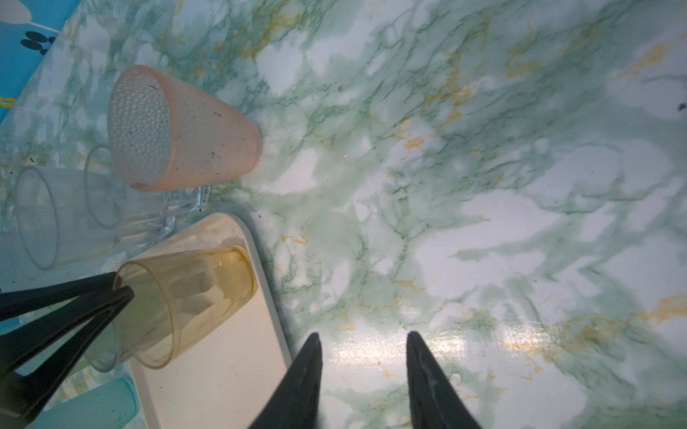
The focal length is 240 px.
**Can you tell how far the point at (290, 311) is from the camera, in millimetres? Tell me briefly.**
The point at (290, 311) is at a depth of 221 mm.

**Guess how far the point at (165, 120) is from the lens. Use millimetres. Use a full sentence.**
By my estimate, the point at (165, 120) is 192 mm from the camera.

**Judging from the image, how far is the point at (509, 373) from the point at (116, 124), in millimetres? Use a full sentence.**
The point at (116, 124) lies at a distance from the point at (509, 373) of about 314 mm.

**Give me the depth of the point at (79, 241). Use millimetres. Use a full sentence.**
From the lens, the point at (79, 241) is about 205 mm away.

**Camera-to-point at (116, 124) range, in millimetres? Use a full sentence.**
From the lens, the point at (116, 124) is about 172 mm away.

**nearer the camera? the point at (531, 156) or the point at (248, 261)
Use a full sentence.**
The nearer to the camera, of the point at (531, 156) and the point at (248, 261), is the point at (531, 156).

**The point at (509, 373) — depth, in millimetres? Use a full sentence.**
The distance between the lens and the point at (509, 373) is 156 mm.

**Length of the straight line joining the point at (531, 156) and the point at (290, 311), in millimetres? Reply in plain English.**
Straight-line distance, the point at (531, 156) to the point at (290, 311): 218 mm.

